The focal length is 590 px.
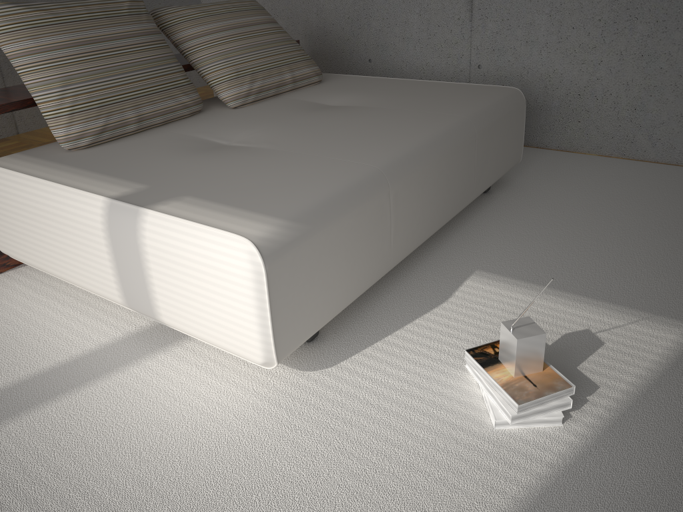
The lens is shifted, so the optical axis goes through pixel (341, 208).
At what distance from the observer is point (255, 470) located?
1.52 metres

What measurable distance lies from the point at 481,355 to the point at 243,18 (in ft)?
7.77

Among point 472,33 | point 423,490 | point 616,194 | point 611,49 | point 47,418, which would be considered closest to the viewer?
point 423,490

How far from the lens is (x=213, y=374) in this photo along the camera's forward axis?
189 cm

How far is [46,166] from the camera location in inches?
90.9

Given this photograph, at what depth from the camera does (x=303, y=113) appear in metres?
2.90

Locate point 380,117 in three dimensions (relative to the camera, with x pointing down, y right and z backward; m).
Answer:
(-0.43, 0.18, -2.74)

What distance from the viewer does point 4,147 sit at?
15.0ft

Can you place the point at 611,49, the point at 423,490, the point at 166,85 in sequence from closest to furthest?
the point at 423,490, the point at 166,85, the point at 611,49

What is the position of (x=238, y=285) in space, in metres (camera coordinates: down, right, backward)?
(0.21, -0.29, -1.65)

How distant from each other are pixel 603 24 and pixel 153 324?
2.92 meters

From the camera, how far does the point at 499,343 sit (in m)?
1.80

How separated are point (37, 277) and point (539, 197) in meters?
2.44

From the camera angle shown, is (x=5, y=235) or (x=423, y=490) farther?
(x=5, y=235)

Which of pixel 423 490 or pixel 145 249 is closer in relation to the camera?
pixel 423 490

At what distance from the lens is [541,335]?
1.62m

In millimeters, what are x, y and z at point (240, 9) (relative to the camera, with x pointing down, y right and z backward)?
(-1140, -576, -3362)

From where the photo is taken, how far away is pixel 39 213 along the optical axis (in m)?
2.20

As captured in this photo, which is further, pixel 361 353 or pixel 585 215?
pixel 585 215

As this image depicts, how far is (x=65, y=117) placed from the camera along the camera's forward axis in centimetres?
244

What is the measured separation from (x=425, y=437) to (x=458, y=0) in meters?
3.03

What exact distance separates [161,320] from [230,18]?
6.25 feet

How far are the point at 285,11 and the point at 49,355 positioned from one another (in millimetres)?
3384
